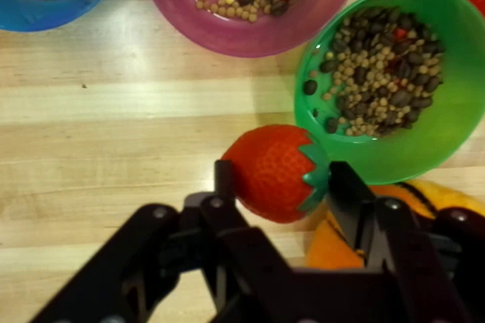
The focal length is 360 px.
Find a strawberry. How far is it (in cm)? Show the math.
Location: (271, 174)
Edges: (262, 127), (298, 218)
Size in pixels = √((298 - 262)² + (218 - 127)²) = 98 px
True size ≈ 4.3 cm
Depth = focal length × true size / size in pixels = 360 × 4.3 / 98 = 15.8 cm
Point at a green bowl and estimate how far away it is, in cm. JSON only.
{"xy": [464, 111], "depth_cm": 22.8}
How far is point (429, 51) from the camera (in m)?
0.232
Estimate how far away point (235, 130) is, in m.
0.265
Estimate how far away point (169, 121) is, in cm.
26.0
